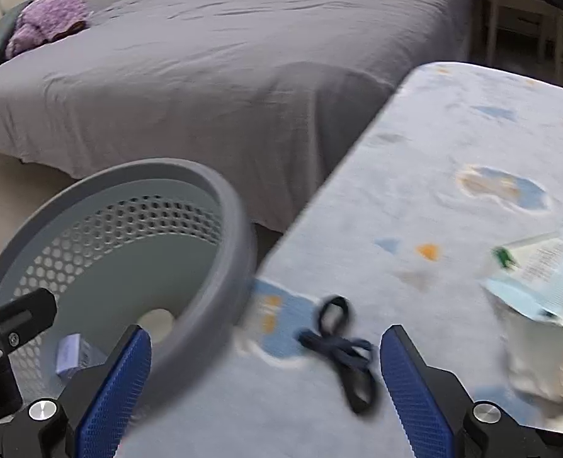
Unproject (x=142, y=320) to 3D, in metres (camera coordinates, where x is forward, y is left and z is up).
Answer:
(0.450, 0.173, -0.113)

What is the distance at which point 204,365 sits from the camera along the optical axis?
22.1 centimetres

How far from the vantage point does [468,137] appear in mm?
356

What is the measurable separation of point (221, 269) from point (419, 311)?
0.127 meters

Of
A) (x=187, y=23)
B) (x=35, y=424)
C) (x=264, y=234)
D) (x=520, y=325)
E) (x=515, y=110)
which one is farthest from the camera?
(x=187, y=23)

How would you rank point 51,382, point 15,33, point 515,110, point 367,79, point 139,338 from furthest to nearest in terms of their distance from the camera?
point 15,33, point 367,79, point 515,110, point 51,382, point 139,338

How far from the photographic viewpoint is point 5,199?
1.341 m

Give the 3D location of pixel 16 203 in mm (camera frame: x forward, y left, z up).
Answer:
(1299, 1070, 114)

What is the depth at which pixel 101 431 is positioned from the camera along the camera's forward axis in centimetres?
7.3

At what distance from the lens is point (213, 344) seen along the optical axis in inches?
8.78

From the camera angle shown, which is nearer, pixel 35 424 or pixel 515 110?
pixel 35 424

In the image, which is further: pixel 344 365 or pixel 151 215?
pixel 151 215

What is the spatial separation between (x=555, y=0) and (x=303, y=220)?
1.351 metres

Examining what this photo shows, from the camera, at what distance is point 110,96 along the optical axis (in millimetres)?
650

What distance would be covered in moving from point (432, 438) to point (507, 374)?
0.493 feet

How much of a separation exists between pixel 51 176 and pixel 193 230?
131.5 centimetres

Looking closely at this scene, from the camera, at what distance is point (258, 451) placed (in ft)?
0.586

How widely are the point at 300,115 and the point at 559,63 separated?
1.521m

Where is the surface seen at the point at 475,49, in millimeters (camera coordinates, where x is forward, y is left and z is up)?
(1409, -852, 787)

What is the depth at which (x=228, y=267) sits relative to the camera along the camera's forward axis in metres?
0.244

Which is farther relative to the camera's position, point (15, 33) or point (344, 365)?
point (15, 33)

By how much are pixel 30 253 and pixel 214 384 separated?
0.265 meters

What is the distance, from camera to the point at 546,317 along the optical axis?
150 millimetres
